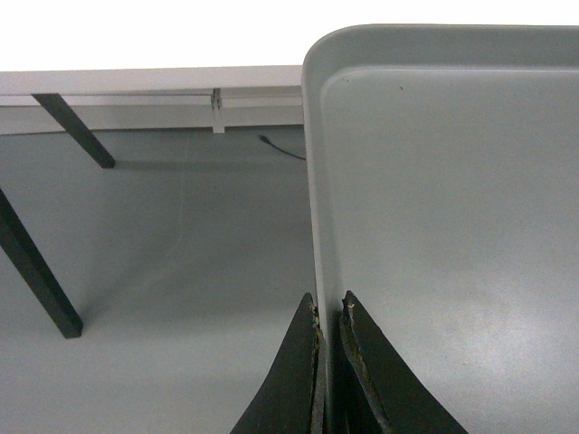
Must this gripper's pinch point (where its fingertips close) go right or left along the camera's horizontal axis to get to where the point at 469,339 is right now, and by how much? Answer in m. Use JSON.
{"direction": "right", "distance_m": 0.040}

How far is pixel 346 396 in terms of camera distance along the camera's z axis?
8.4 centimetres

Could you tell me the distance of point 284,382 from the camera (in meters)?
0.067

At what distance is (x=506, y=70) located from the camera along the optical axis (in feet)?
0.530

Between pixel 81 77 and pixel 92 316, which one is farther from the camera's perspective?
pixel 92 316

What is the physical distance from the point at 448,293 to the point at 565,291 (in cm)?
3.8

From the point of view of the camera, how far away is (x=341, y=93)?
0.155 metres

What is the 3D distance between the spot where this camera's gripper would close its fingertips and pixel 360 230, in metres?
0.032

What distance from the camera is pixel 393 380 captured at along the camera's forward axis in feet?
0.222

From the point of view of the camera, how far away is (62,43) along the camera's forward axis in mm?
296

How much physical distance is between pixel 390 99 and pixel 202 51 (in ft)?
0.676

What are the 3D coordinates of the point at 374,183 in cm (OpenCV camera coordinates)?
(2.8, -1.5, 13.1)

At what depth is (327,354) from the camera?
0.087 metres

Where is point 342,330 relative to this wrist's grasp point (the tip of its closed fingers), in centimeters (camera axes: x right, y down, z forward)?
(0.2, 0.2, -1.7)

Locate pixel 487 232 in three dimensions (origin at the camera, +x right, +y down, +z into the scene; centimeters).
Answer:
(6.3, 0.3, 12.0)

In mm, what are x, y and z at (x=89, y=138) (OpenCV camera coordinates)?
(-594, -244, 1041)

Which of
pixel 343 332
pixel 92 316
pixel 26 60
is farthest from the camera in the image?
pixel 92 316

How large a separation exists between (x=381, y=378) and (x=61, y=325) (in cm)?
98.5

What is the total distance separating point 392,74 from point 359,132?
0.126 ft

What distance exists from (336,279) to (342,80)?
3.73 inches

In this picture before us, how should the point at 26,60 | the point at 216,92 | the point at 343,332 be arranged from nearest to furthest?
the point at 343,332, the point at 26,60, the point at 216,92

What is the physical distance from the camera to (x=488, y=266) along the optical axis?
113mm

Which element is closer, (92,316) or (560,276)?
(560,276)

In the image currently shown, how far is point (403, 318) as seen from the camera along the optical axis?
10.5 centimetres

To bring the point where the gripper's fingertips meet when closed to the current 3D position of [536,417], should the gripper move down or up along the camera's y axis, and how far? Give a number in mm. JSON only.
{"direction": "down", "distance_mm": 28}

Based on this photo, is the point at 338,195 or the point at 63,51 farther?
the point at 63,51

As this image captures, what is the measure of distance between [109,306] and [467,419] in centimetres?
99.1
